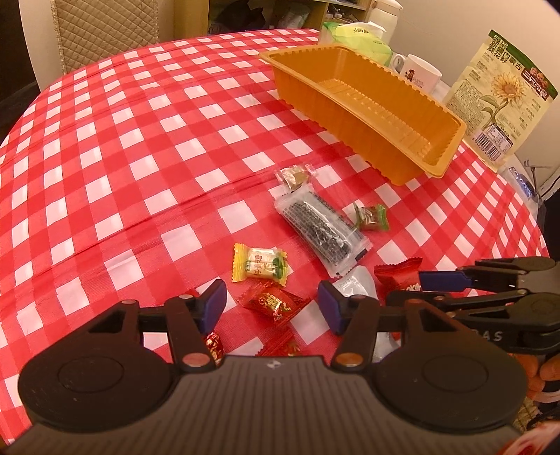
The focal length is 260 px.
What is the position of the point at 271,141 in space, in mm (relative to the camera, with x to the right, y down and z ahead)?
(-1, -94, 298)

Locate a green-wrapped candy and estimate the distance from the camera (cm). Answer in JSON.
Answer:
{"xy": [370, 217], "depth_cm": 24.7}

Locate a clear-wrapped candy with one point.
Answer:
[294, 174]

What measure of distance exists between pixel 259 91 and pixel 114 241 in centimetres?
29.1

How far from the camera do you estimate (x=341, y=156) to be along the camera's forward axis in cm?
30.3

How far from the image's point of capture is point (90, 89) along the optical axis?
0.317 m

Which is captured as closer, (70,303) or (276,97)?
(70,303)

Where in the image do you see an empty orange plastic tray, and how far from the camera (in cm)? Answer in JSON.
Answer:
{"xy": [354, 116], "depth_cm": 26.2}

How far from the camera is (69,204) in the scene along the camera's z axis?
8.28 inches

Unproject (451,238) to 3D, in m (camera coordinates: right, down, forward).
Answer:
(0.223, 0.021, 0.271)

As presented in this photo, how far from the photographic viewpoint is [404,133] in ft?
1.205

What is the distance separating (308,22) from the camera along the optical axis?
3.349ft

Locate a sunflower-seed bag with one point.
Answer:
[500,98]

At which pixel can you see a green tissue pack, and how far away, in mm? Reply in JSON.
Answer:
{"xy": [356, 35], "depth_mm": 400}

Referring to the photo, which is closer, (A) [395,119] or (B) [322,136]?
(B) [322,136]

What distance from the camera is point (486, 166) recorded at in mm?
390

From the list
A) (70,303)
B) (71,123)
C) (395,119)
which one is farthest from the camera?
(395,119)

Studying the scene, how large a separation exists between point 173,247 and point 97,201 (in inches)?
3.99

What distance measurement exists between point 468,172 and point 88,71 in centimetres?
73.5

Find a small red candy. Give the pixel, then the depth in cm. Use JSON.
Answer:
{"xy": [271, 300], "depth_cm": 18.2}

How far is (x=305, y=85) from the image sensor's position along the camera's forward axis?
287mm

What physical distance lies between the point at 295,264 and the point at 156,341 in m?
0.131

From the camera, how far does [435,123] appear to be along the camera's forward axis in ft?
1.131
